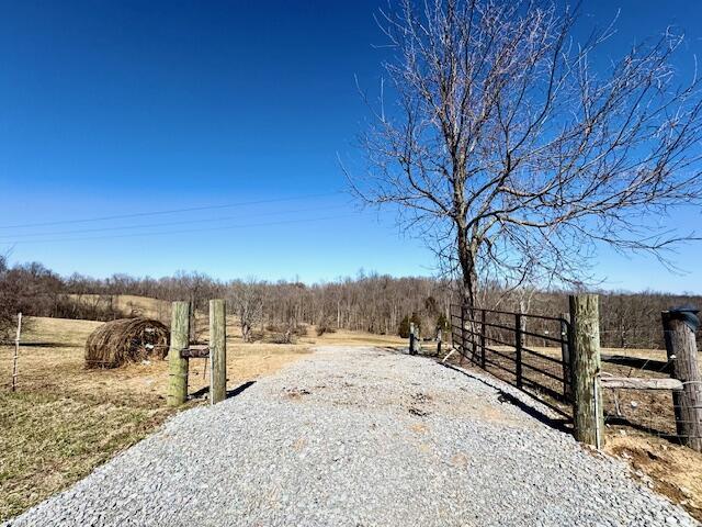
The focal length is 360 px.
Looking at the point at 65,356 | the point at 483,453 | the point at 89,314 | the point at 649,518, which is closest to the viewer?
the point at 649,518

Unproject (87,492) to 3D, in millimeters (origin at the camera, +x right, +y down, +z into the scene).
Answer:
(-2398, 2079, 3293)

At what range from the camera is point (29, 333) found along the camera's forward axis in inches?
795

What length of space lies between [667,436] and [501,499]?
2982 millimetres

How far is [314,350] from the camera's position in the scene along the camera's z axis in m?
13.0

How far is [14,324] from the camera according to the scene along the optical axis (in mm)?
15617

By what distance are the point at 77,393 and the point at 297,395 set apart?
439cm

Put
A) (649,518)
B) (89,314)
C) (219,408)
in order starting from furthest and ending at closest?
1. (89,314)
2. (219,408)
3. (649,518)

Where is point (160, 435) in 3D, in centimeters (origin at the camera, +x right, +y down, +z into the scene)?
(-238, 215, 453)

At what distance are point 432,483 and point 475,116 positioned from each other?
7776 millimetres

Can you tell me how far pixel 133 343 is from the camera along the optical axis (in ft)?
31.8

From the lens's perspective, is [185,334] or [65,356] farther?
[65,356]

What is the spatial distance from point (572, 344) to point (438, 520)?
290 cm

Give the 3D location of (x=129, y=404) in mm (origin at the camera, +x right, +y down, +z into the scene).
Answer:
(-3685, 2350, 6039)

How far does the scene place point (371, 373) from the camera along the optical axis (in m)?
7.80

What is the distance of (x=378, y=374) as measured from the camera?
7688mm

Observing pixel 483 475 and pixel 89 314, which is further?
pixel 89 314

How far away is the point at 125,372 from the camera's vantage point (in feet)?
29.0

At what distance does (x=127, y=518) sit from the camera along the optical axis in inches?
114

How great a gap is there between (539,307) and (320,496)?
10512 mm

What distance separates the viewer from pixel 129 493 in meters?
3.25

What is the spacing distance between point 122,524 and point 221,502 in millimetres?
728

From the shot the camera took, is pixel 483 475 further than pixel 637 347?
No
